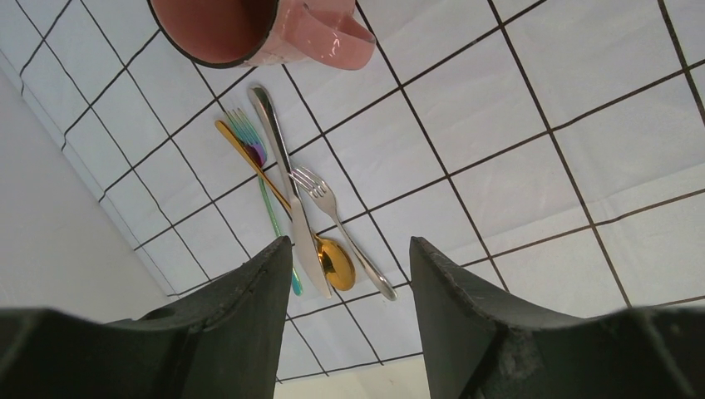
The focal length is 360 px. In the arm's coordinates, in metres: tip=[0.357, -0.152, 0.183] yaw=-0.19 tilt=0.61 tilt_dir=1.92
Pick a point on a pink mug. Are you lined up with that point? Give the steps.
Pink mug: pixel (229, 33)
Spot straight below the gripper: (421, 153)
Error right in the image: about -0.121 m
Error up in the image: about 0.090 m
Image right, in the arm's axes = (cos(yaw), sin(yaw)) = (cos(-0.19), sin(-0.19)) = (0.982, -0.189)
Image up, in the arm's axes = (-sin(yaw), cos(yaw)) = (0.189, 0.982)
Move = error right * image right + error up * image up = -0.121 * (0.982, -0.189) + 0.090 * (0.189, 0.982) = (-0.102, 0.111) m
Target = tip + move = (0.357, -0.152) + (-0.102, 0.111) = (0.255, -0.041) m
Length of the move = sqrt((-0.102)^2 + 0.111^2) = 0.151 m
Lined up (within 0.02 m)? 0.151 >= 0.02, so no
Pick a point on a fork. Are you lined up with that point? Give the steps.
Fork: pixel (307, 179)
Spot straight below the gripper: (421, 153)
Error right in the image: about -0.109 m
Error up in the image: about -0.034 m
Image right, in the arm's axes = (cos(yaw), sin(yaw)) = (cos(-0.19), sin(-0.19)) = (0.982, -0.189)
Image up, in the arm's axes = (-sin(yaw), cos(yaw)) = (0.189, 0.982)
Move = error right * image right + error up * image up = -0.109 * (0.982, -0.189) + (-0.034) * (0.189, 0.982) = (-0.113, -0.013) m
Target = tip + move = (0.357, -0.152) + (-0.113, -0.013) = (0.244, -0.165) m
Length of the move = sqrt((-0.113)^2 + (-0.013)^2) = 0.114 m
Lined up (within 0.02 m)? 0.114 >= 0.02, so no
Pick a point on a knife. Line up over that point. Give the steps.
Knife: pixel (258, 95)
Spot straight below the gripper: (421, 153)
Error right in the image: about -0.151 m
Error up in the image: about 0.044 m
Image right, in the arm's axes = (cos(yaw), sin(yaw)) = (cos(-0.19), sin(-0.19)) = (0.982, -0.189)
Image up, in the arm's axes = (-sin(yaw), cos(yaw)) = (0.189, 0.982)
Move = error right * image right + error up * image up = -0.151 * (0.982, -0.189) + 0.044 * (0.189, 0.982) = (-0.140, 0.072) m
Target = tip + move = (0.357, -0.152) + (-0.140, 0.072) = (0.217, -0.080) m
Length of the move = sqrt((-0.140)^2 + 0.072^2) = 0.157 m
Lined up already (within 0.02 m)? 0.157 >= 0.02, so no
